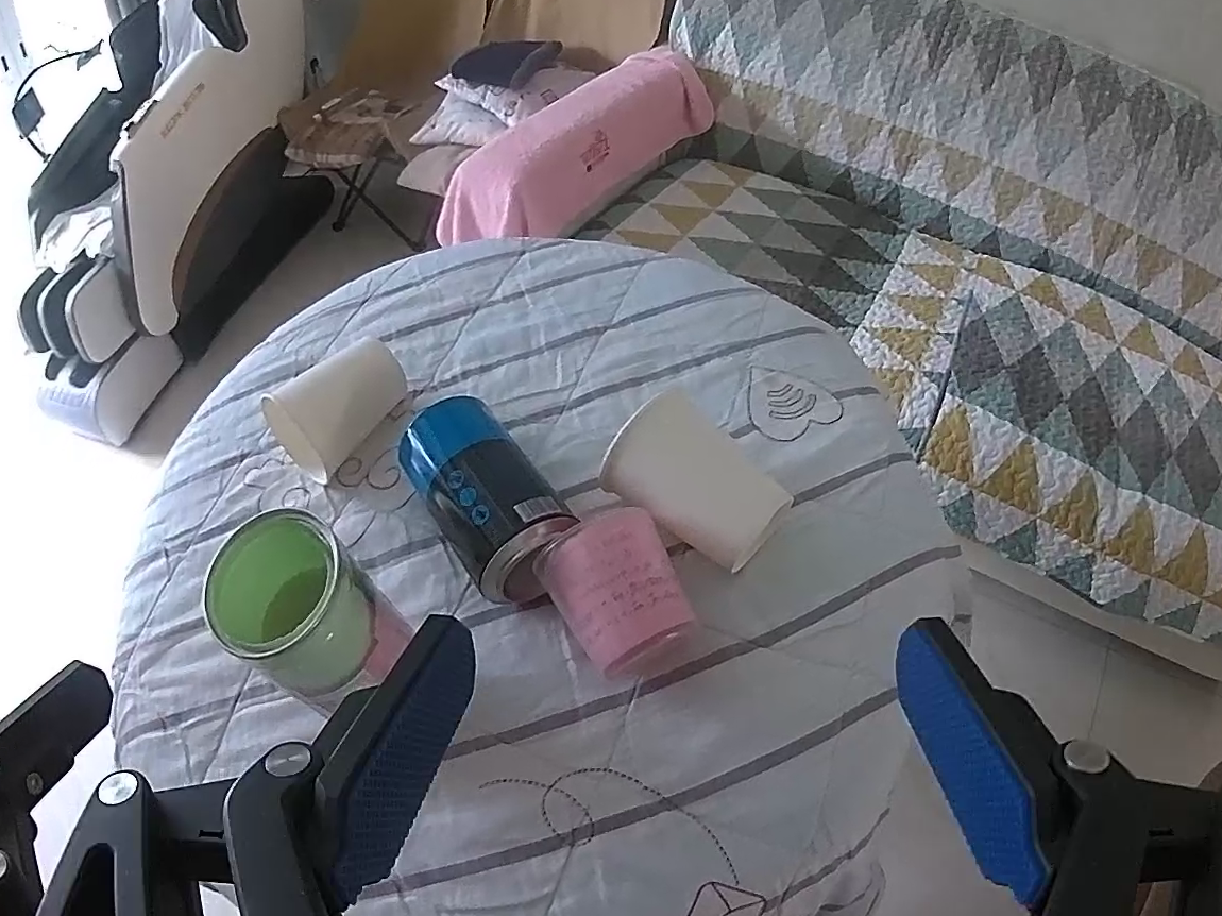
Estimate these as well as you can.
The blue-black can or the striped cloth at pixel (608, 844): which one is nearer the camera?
Closer: the striped cloth
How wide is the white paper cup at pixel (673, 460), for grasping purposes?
I'd say 5.8 cm.
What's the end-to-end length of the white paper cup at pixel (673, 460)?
I make the white paper cup at pixel (673, 460) about 9.2 cm.
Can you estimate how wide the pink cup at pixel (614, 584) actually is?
Roughly 5.9 cm.
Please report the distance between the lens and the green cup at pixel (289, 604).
25.3 cm or so.
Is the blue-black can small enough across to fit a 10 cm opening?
Yep
